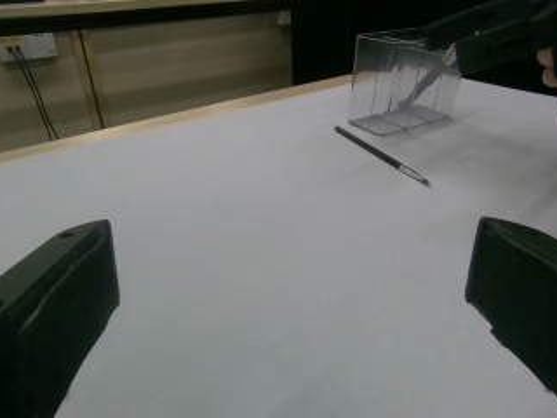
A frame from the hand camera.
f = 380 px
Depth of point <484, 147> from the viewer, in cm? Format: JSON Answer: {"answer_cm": 41.8}
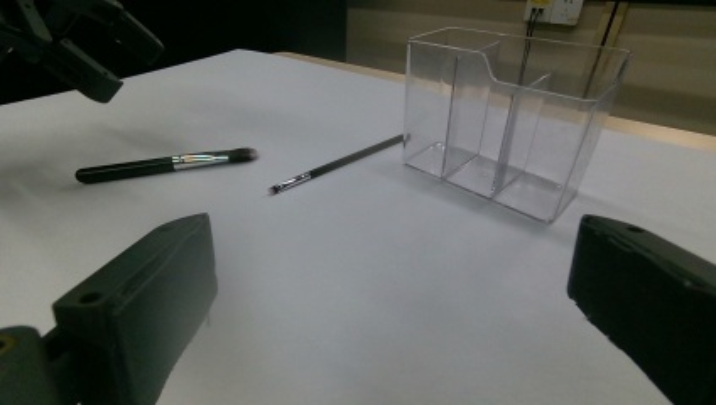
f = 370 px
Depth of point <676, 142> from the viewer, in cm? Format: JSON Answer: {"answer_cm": 38.1}
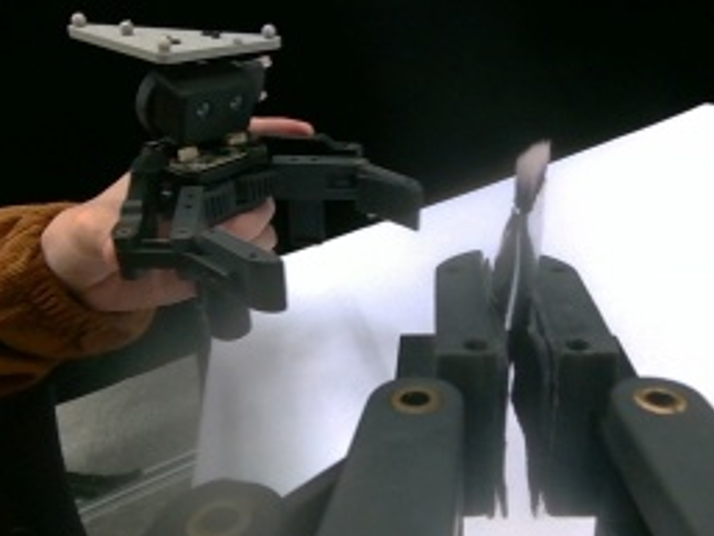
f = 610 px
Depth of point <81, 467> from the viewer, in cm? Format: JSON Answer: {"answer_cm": 133.0}
